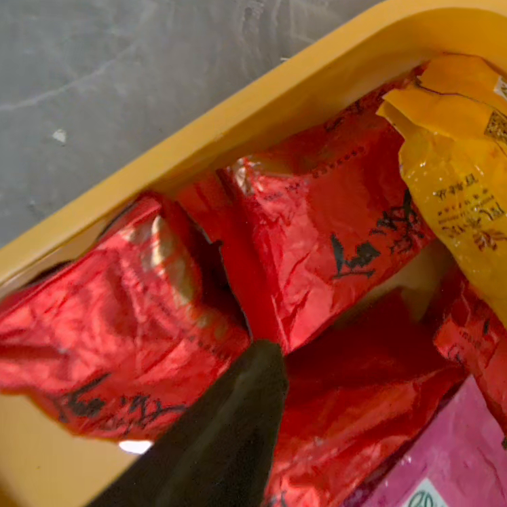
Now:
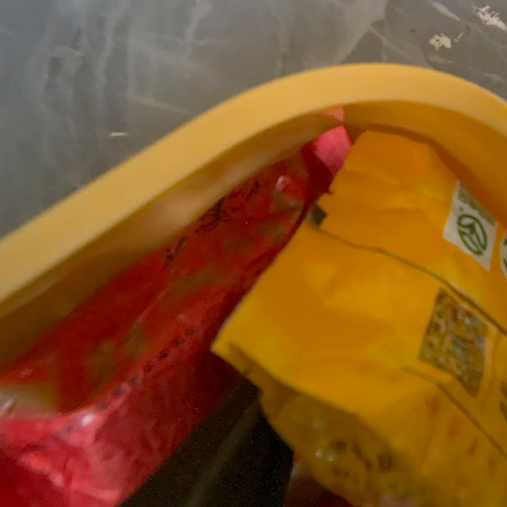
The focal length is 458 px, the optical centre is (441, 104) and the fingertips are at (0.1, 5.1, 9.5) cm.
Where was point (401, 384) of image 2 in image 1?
[476, 139]
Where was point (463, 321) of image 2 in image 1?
out of view
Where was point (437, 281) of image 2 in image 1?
[491, 107]
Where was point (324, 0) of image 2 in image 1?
out of view
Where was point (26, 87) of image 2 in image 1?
[232, 26]
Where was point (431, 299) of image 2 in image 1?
[488, 113]
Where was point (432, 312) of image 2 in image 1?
[490, 118]
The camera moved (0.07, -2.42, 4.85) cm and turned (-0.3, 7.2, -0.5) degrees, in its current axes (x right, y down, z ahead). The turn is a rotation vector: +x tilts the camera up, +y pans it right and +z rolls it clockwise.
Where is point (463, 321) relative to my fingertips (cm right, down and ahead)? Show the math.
Match in image 1: out of view, so can't triangulate
Depth by eye ≈ 8.1 cm
Right of the camera ≈ 0.4 cm
Down from the camera ≈ 3.6 cm
From the fingertips = (right, down, depth) − fingertips = (0.4, 3.6, 8.1) − (0.1, 5.1, 9.5) = (0.3, -1.5, -1.4) cm
Would closing now pinch that exact spot? no
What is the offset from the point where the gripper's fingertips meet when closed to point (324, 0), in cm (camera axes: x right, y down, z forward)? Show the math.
Match in image 1: out of view, so can't triangulate
Depth by eye ≈ 13.6 cm
Right of the camera ≈ -3.5 cm
Down from the camera ≈ -2.9 cm
From the fingertips = (right, down, depth) − fingertips = (-3.5, -2.9, 13.6) − (0.1, 5.1, 9.5) = (-3.6, -8.0, 4.1) cm
Would closing now pinch that exact spot? no
